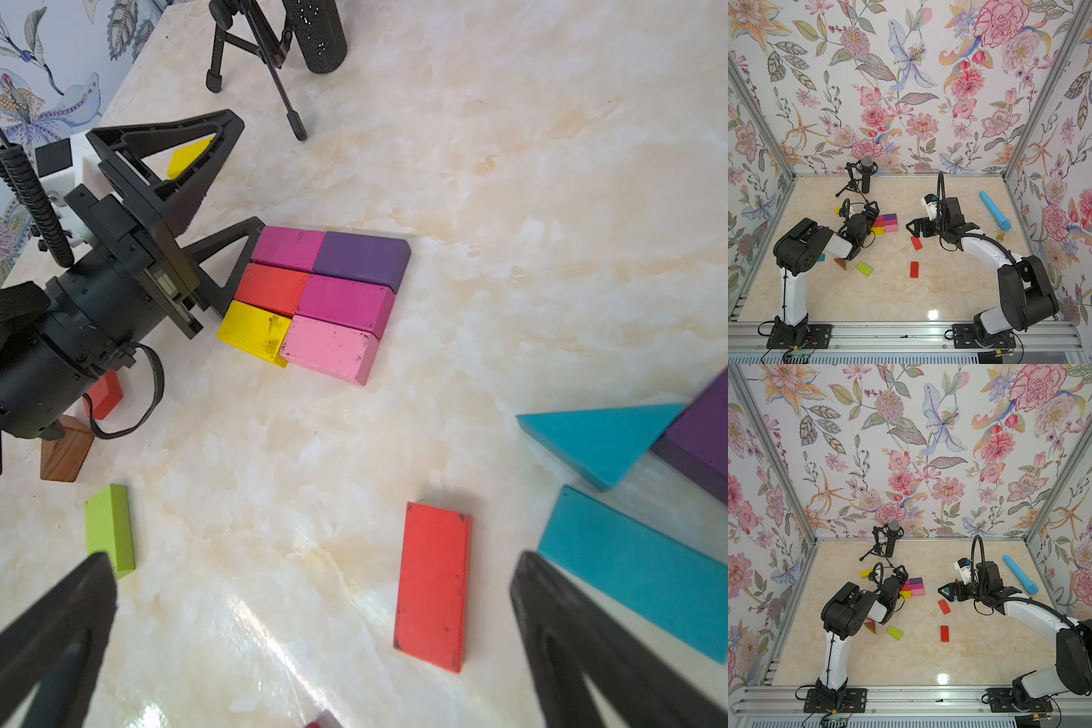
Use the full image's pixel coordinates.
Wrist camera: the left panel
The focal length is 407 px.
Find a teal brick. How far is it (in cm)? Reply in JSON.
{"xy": [645, 572], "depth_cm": 15.5}
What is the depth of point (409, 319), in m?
0.253
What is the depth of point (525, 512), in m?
0.192
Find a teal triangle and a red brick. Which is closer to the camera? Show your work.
Teal triangle: pixel (599, 438), depth ≈ 16.3 cm
Red brick: pixel (432, 586), depth ≈ 18.7 cm
Comparison: 16.3 < 18.7
Closer to the camera: teal triangle
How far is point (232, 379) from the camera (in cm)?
30.5
